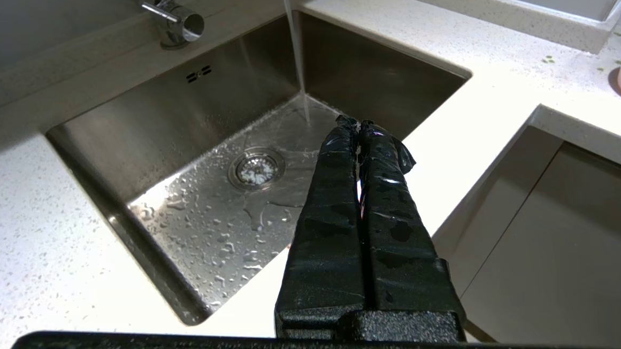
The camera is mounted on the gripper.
**To pick up the drain at (257,166), how wide is it across? No need to be exact.**
About 111 millimeters

